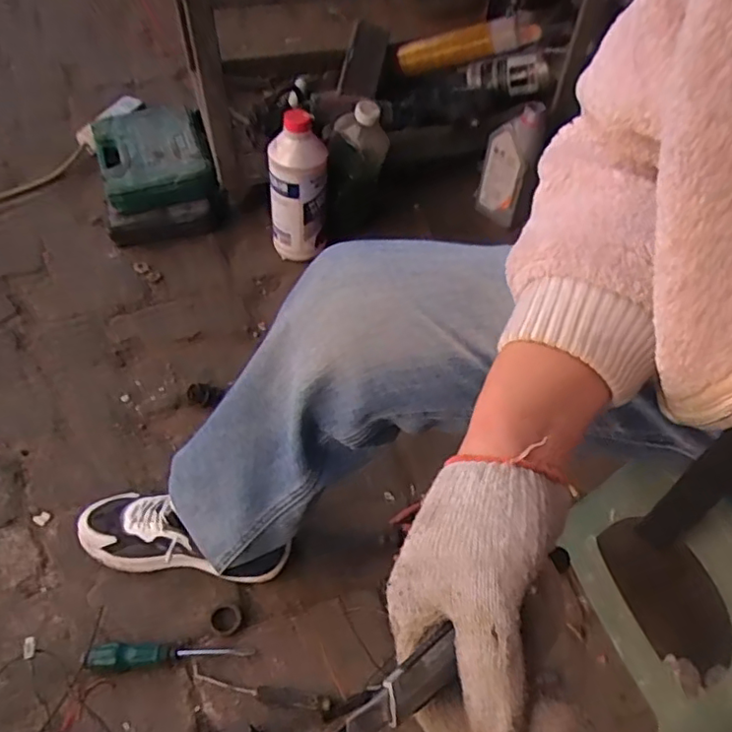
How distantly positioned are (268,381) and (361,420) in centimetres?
8.9

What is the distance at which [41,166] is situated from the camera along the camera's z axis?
112.2 cm

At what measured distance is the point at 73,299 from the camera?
972mm

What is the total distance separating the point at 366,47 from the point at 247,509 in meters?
1.064

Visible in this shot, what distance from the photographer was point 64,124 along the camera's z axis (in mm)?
1156

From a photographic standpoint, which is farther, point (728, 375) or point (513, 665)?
point (728, 375)

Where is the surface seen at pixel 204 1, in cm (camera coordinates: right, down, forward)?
(-20.2, -45.7, 77.9)

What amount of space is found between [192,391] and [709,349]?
742mm

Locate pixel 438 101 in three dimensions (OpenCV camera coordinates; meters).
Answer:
(0.143, -0.510, 1.174)

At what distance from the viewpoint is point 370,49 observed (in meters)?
1.281

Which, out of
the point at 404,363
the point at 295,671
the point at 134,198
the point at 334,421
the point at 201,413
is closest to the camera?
the point at 404,363

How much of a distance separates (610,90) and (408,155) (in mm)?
749

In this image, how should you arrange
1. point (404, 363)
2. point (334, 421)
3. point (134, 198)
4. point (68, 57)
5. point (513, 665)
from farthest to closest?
point (68, 57) > point (134, 198) > point (334, 421) > point (404, 363) > point (513, 665)

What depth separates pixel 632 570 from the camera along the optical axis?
0.737m

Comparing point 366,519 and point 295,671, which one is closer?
point 295,671

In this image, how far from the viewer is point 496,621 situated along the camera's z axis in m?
0.225

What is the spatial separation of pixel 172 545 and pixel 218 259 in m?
0.514

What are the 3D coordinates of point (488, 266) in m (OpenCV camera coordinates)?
(0.089, -0.072, 0.436)

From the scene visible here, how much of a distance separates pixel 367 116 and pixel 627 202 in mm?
679

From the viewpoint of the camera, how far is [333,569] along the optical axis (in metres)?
0.745

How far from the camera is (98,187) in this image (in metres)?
1.095

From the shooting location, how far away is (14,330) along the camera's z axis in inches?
37.01

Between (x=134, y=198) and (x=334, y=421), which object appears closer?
(x=334, y=421)
